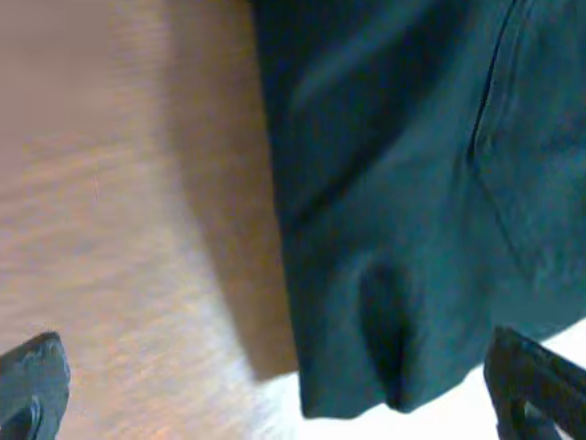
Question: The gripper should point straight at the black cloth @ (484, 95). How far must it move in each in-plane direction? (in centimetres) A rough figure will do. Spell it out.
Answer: Right: eight centimetres / up: four centimetres.

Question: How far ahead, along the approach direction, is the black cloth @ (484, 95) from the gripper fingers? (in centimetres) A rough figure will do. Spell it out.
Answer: Nine centimetres.

